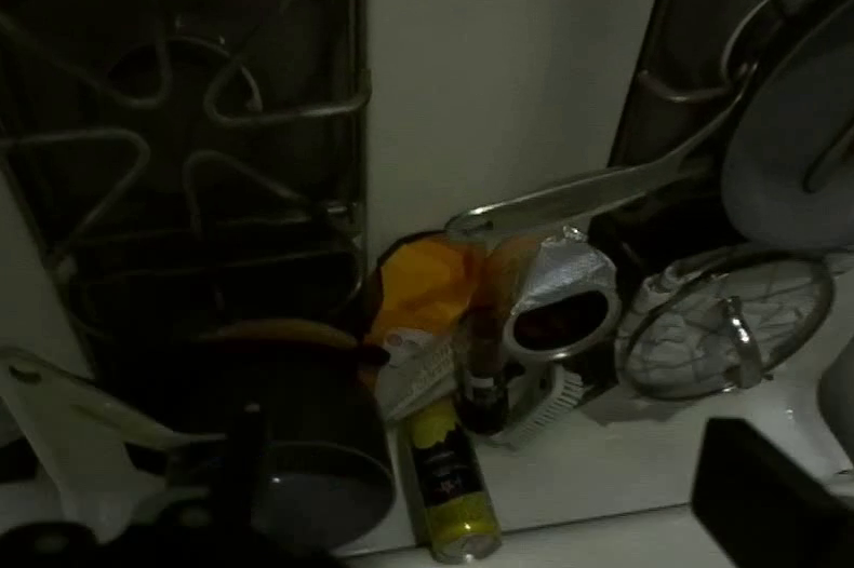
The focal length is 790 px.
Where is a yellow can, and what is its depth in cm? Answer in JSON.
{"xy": [461, 519], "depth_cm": 66.4}
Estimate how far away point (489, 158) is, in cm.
52.4
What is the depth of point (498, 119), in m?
0.50
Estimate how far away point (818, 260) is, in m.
0.58
